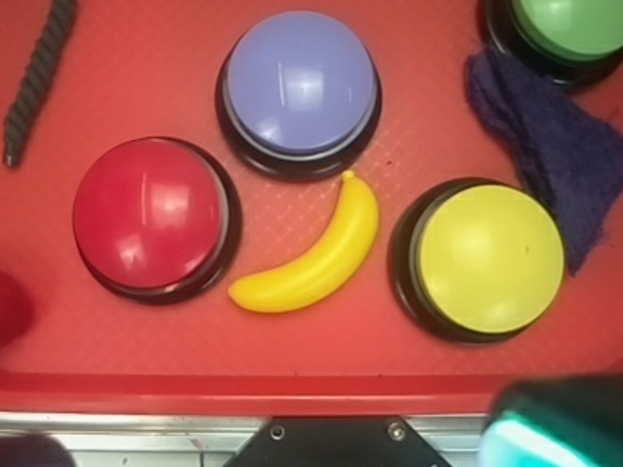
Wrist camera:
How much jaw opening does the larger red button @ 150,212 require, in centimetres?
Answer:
My estimate is 7.7 cm.
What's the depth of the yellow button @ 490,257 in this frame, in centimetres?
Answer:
About 24.6 cm.
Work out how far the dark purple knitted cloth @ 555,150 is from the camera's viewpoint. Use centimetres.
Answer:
Maybe 27.1 cm.
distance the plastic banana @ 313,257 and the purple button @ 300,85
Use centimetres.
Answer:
My estimate is 8.2 cm.
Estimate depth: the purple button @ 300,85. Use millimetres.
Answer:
Roughly 251 mm.
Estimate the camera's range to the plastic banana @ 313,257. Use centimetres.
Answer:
Maybe 26.2 cm.
